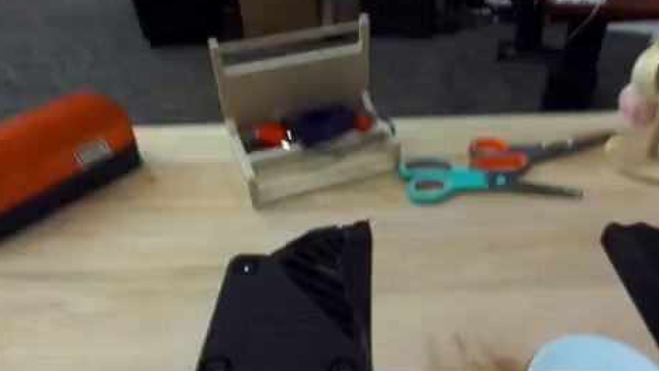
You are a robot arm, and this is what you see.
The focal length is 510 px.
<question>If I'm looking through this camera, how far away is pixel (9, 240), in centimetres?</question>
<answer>Maybe 57.2 centimetres.</answer>
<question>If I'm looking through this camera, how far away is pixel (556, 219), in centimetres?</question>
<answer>Maybe 53.8 centimetres.</answer>
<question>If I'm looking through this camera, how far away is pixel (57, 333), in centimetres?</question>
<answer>Maybe 47.1 centimetres.</answer>
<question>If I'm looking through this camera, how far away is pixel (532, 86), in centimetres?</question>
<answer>Maybe 263.7 centimetres.</answer>
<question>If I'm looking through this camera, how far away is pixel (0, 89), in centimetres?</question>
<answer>Maybe 296.5 centimetres.</answer>
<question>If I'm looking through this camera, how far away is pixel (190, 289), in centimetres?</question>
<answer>Maybe 49.9 centimetres.</answer>
